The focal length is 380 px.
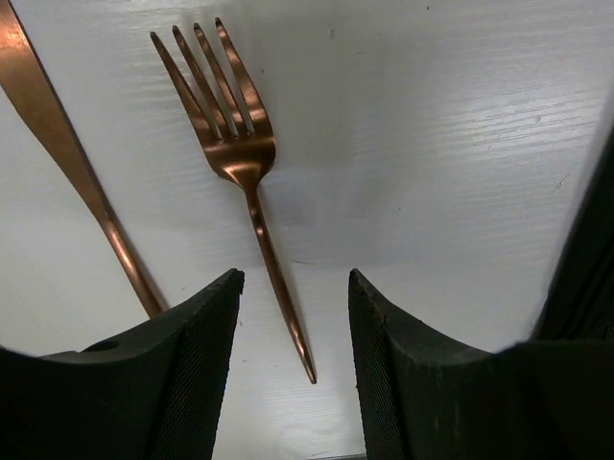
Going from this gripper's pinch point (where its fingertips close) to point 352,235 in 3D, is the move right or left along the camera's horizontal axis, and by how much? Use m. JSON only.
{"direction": "right", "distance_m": 0.026}

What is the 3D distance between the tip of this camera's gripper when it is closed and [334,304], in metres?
0.06

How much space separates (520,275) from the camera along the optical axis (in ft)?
0.63

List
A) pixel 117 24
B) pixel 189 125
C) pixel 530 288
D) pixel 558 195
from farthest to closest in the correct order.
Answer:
pixel 530 288 → pixel 558 195 → pixel 189 125 → pixel 117 24

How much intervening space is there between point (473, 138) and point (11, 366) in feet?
0.48

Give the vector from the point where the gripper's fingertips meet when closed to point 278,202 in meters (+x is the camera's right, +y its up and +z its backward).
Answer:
(-0.006, 0.029, -0.007)

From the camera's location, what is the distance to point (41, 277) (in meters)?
0.18

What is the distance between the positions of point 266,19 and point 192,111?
0.123ft

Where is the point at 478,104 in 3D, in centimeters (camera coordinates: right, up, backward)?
(6.1, 4.6, -13.3)

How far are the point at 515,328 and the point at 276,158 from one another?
7.00 inches

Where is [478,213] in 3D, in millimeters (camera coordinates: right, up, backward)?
(75, 9, -165)

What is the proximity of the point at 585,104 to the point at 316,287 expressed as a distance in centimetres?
13.4

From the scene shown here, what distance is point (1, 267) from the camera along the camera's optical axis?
0.17m

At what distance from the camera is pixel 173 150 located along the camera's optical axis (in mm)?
139

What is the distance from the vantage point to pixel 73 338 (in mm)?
208

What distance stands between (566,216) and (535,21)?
3.55 inches

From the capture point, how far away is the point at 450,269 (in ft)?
0.61

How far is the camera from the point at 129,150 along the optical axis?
13.8 centimetres

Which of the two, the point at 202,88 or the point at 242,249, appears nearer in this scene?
the point at 202,88

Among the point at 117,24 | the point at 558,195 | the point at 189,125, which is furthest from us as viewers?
the point at 558,195

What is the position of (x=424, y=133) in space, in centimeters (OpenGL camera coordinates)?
(4.4, 3.7, -14.0)

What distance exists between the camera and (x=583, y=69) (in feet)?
0.42

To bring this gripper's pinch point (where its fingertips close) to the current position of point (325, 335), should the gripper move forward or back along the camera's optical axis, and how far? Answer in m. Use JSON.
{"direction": "forward", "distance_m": 0.068}

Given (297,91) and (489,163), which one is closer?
(297,91)

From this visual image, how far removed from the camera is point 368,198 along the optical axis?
0.516ft

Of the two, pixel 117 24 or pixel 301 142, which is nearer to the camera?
pixel 117 24

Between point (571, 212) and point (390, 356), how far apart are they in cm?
14.3
